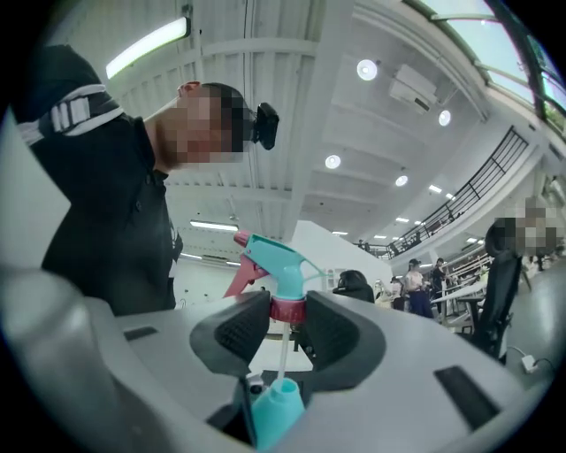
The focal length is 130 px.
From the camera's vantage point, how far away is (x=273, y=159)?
1.759m

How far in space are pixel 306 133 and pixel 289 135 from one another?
0.958ft

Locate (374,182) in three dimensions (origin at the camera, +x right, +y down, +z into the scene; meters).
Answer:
(3.528, -1.756, 4.766)

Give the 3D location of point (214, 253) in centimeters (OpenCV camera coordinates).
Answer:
(-328.5, 124.3, 547.2)

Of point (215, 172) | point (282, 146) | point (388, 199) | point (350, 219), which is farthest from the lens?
point (350, 219)

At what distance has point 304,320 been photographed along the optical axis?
0.101m

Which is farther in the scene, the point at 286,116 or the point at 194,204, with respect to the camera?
the point at 194,204

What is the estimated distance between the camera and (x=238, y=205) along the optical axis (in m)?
2.673

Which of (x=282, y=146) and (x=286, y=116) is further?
(x=282, y=146)

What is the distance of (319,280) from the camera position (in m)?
3.683

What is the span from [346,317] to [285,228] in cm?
301.1

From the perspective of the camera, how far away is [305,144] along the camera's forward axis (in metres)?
1.364

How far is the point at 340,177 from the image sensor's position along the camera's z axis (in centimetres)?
470.6

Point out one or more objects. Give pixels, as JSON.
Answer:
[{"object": "thin white dip tube", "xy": [283, 354]}]

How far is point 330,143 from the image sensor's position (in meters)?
3.802

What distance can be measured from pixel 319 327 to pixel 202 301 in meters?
7.195

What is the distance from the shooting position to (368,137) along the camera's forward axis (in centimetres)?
344.8

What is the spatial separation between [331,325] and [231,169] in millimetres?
2235
